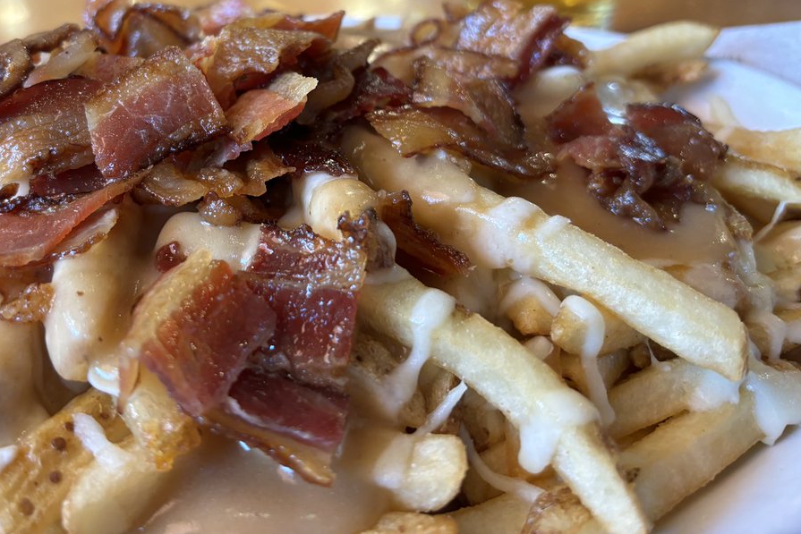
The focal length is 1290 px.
Q: Width across the french fry @ (x=555, y=254), please. Measure in centimetres.
A: Somewhere near 0.9 cm.
